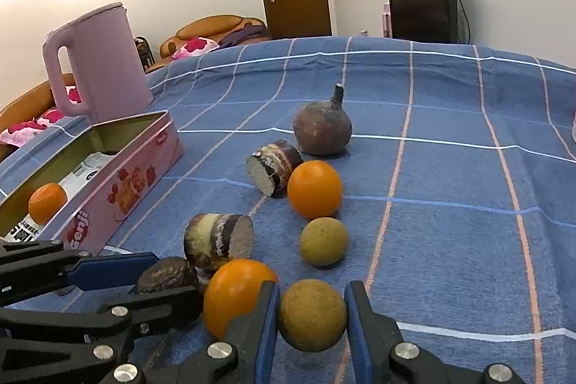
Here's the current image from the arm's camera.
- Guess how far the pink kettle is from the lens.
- The depth is 41.7 centimeters.
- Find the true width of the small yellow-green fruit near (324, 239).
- roughly 2.5 centimeters
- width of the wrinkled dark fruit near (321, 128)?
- I'd put it at 4.6 centimeters.
